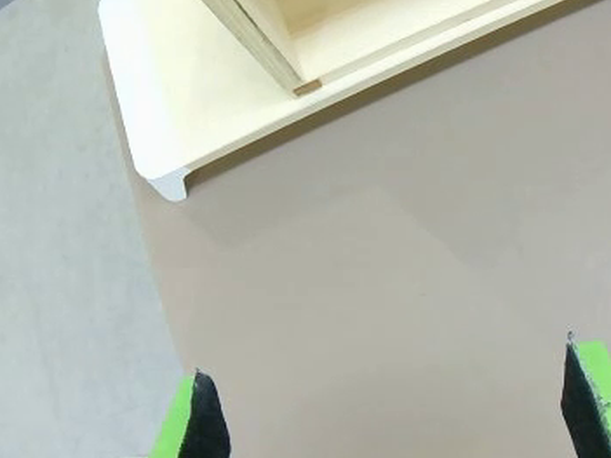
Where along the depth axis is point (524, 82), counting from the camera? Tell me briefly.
Close to 45.4cm.
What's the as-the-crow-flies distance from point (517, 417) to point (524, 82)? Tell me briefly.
Best guess: 25.0cm.
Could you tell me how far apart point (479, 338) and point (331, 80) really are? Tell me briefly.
It's about 21.4cm.
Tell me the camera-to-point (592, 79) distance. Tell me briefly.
The depth is 43.9cm.
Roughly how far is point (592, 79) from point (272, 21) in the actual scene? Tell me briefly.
About 24.8cm apart.
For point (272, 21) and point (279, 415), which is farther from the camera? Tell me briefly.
Point (279, 415) is deeper.
